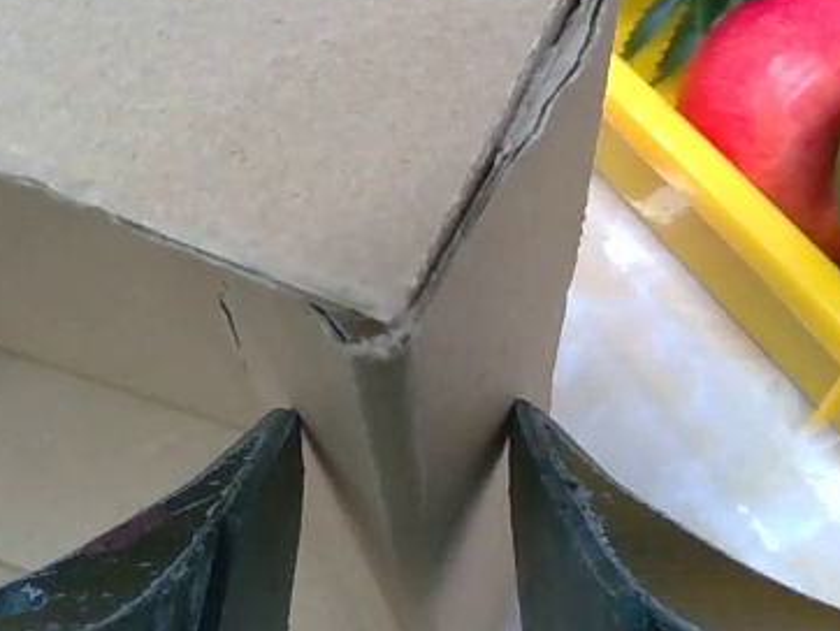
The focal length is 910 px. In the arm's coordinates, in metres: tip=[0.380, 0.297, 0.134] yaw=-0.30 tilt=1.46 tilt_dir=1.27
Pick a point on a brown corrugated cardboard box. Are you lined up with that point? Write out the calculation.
Brown corrugated cardboard box: pixel (138, 147)
Spot straight below the gripper: (406, 430)
Error right in the image ≈ -0.027 m
Error up in the image ≈ 0.008 m
Image right, in the arm's axes = (cos(yaw), sin(yaw)) = (cos(-0.30), sin(-0.30)) = (0.955, -0.296)
Image up, in the arm's axes = (-sin(yaw), cos(yaw)) = (0.296, 0.955)
Move = error right × image right + error up × image up = -0.027 × (0.955, -0.296) + 0.008 × (0.296, 0.955) = (-0.023, 0.016) m
Goal = tip + move = (0.380, 0.297) + (-0.023, 0.016) = (0.357, 0.313) m
Distance to move = √((-0.023)² + 0.016²) = 0.028 m
Lined up (within 0.02 m)? 0.028 ≥ 0.02, so no
